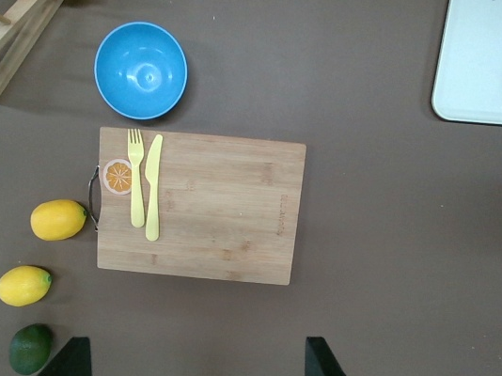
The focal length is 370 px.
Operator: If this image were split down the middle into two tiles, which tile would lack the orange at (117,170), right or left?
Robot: right
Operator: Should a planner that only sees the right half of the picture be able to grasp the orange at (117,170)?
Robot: no
